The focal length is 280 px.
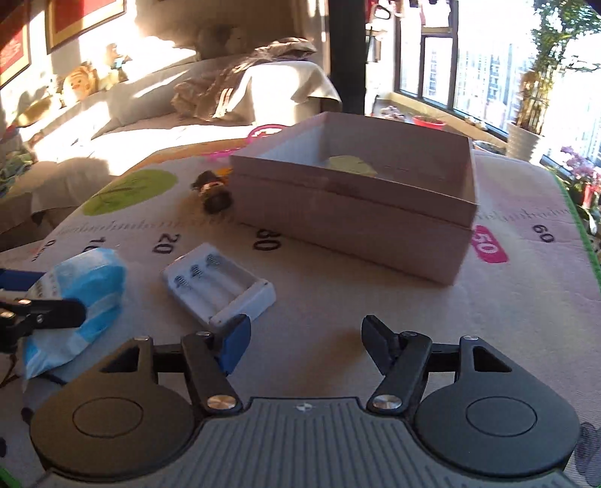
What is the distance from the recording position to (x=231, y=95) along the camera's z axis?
0.818m

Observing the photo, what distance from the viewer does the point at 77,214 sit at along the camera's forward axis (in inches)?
11.94

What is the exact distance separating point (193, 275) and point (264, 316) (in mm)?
63

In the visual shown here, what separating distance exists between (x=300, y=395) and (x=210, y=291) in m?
0.091

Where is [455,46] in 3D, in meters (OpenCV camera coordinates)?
(1.650, -2.263, 2.102)

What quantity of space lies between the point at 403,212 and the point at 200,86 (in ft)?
4.002

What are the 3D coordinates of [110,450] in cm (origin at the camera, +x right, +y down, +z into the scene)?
(-3.7, 3.8, 3.4)

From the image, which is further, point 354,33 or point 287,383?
point 354,33

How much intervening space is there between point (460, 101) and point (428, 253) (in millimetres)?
3282

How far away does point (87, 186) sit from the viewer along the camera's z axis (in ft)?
2.870

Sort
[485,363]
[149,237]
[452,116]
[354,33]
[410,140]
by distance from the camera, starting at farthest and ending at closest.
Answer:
[452,116], [354,33], [410,140], [149,237], [485,363]

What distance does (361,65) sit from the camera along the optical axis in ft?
4.062

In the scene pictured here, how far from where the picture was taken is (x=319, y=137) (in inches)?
13.86

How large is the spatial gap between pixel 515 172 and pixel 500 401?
16.88 inches

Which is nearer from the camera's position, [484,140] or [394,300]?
[394,300]

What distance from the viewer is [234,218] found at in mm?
268

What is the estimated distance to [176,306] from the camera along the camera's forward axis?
182 millimetres

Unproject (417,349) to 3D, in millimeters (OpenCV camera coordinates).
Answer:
(35, 30, 79)

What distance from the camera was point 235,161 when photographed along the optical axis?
8.32 inches

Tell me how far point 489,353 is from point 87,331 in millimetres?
219

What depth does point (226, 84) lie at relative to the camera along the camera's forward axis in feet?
2.705

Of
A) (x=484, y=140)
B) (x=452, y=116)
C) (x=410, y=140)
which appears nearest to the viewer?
(x=410, y=140)

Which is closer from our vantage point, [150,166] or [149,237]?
[149,237]
